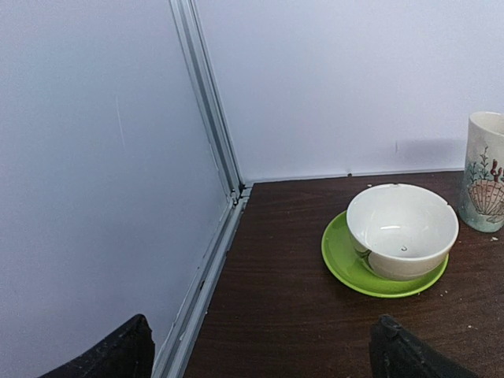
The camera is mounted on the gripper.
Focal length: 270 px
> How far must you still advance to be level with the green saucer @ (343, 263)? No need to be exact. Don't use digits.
Sixteen centimetres
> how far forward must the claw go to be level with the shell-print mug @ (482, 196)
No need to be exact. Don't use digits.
Sixteen centimetres
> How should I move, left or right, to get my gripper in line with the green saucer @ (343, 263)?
Right
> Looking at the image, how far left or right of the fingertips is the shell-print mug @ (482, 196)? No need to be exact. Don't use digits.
Twenty-seven centimetres to the right
